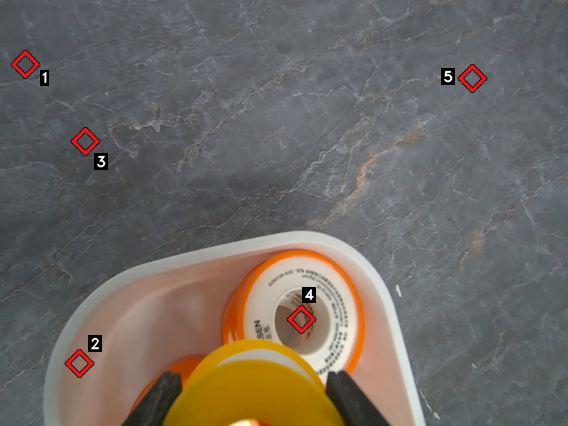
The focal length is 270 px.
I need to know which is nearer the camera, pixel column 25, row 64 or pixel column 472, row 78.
pixel column 25, row 64
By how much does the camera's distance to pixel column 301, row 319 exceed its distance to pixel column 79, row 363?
approximately 50 millimeters
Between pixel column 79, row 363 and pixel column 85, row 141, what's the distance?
approximately 137 millimeters
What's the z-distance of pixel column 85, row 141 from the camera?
approximately 178 millimeters
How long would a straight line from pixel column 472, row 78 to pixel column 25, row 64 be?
approximately 368 millimeters
